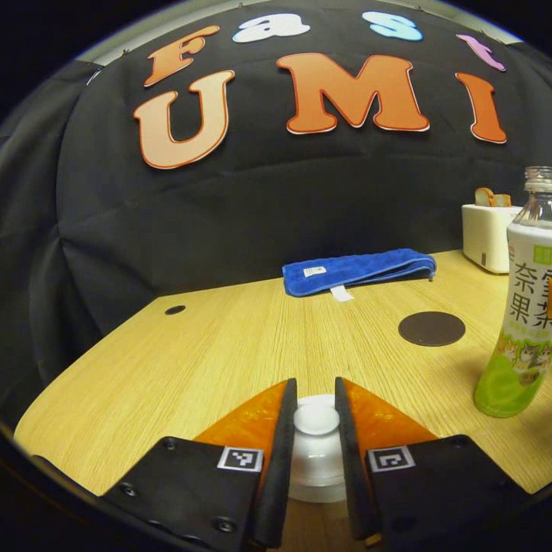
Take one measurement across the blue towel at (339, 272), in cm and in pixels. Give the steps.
Real size ≈ 35.5 cm
Opposite edges: (283, 281), (434, 259)
Apparent size = √((434 − 283)² + (281 − 259)²) = 153 px
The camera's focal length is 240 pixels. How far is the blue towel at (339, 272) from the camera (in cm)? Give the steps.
Distance from the camera = focal length × real size ÷ apparent size = 240 × 35.5 ÷ 153 = 55.7 cm
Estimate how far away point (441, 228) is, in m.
0.590
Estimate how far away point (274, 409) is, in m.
0.109
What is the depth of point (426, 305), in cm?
38.3
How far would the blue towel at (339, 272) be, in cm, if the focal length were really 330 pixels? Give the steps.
Distance from the camera = focal length × real size ÷ apparent size = 330 × 35.5 ÷ 153 = 76.6 cm
